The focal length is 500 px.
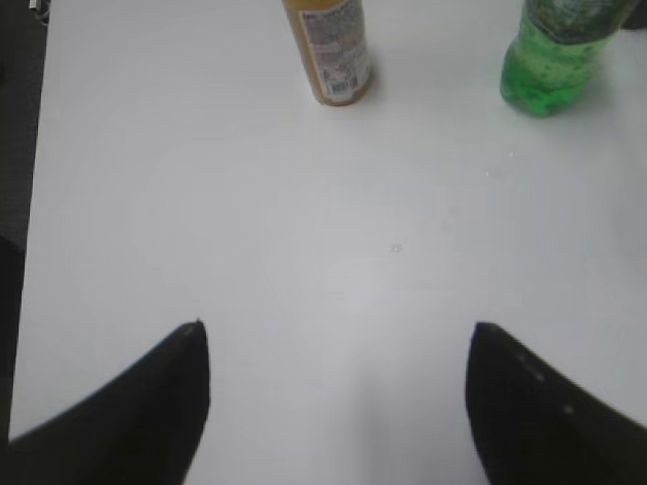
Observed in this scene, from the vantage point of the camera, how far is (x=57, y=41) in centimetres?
48.6

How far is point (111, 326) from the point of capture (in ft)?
1.310

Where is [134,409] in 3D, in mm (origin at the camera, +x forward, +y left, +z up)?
(82, 30, -26)

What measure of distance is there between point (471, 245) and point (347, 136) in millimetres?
132

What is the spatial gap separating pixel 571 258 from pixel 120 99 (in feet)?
1.303

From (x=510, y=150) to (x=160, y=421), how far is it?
353 millimetres

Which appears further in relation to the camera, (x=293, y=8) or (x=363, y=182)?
(x=363, y=182)

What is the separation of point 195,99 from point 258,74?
0.060 meters

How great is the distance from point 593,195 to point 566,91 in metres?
0.078

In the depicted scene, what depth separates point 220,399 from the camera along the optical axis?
1.217 feet

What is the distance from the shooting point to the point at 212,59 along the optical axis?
45.4cm

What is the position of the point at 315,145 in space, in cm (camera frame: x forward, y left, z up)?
(41.4, 0.6, 8.0)

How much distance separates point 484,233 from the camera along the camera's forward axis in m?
0.370

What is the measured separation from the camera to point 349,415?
354mm

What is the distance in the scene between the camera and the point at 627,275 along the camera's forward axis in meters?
0.344

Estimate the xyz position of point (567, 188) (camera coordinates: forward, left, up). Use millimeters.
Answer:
(368, -177, 39)

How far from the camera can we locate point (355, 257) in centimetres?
38.3

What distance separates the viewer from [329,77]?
0.367 m

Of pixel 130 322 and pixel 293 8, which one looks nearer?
pixel 293 8

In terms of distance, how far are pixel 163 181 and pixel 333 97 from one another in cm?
15.9
